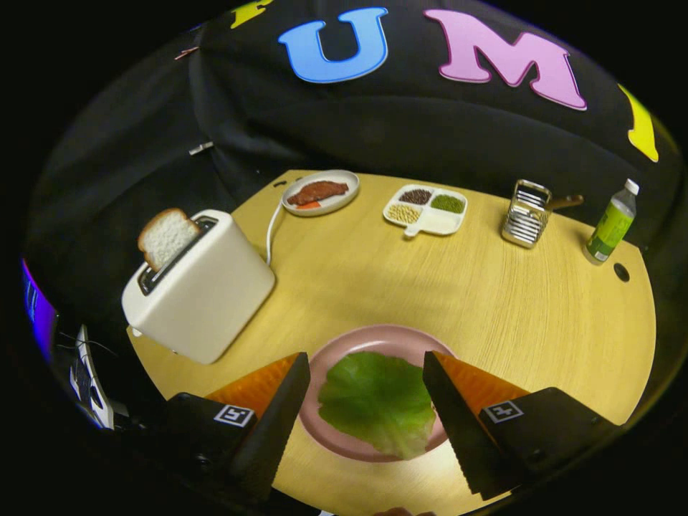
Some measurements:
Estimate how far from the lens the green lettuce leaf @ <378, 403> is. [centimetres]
20.6
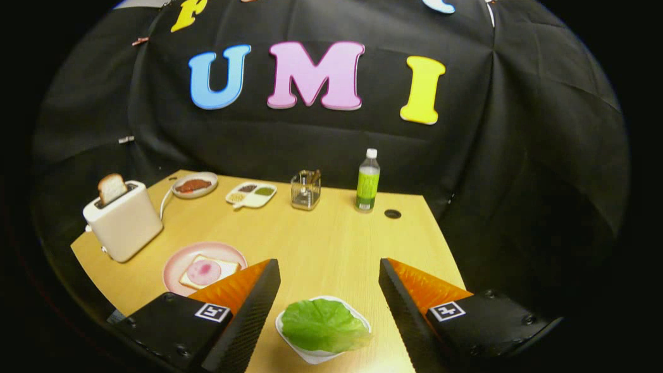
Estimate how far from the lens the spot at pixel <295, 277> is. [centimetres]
38.5
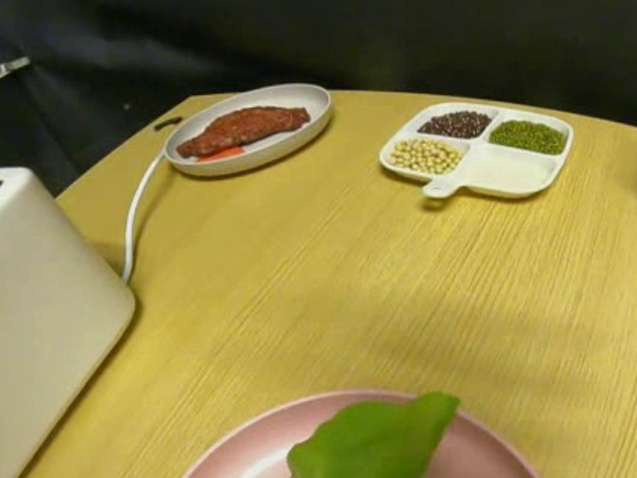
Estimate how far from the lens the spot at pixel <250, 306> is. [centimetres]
35.7
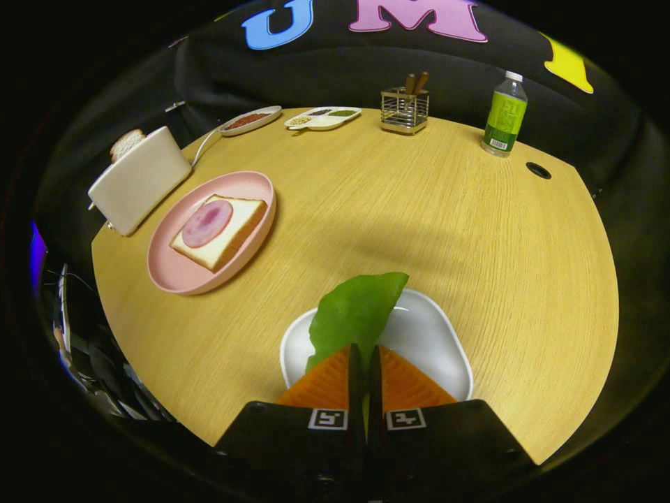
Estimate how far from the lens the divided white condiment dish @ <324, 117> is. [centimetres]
44.9
